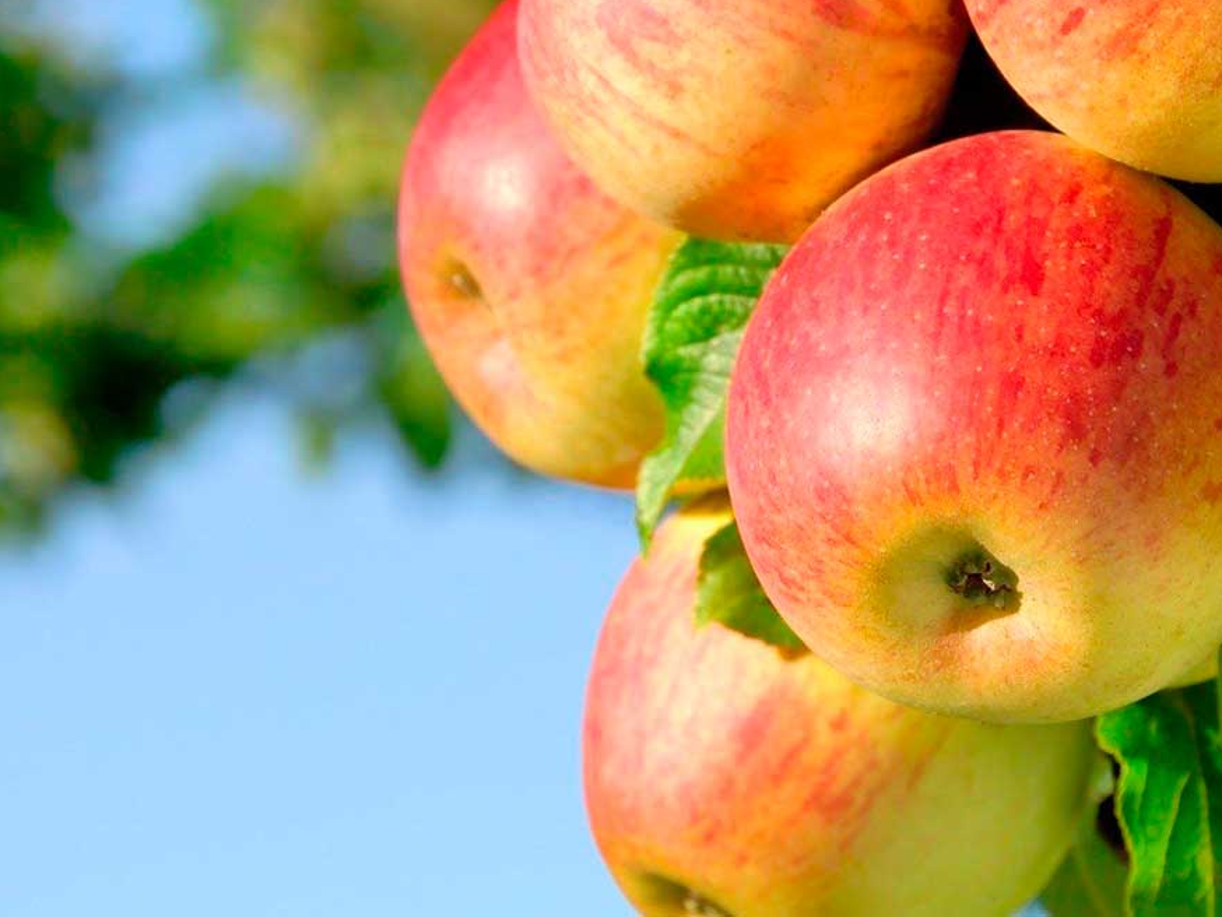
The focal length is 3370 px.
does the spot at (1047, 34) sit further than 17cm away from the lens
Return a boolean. true
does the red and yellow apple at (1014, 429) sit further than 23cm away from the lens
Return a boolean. true
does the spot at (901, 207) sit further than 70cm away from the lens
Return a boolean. false
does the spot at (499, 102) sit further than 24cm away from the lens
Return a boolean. true
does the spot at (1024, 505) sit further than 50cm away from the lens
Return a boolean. false
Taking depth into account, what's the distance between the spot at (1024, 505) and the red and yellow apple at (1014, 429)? 0.9cm
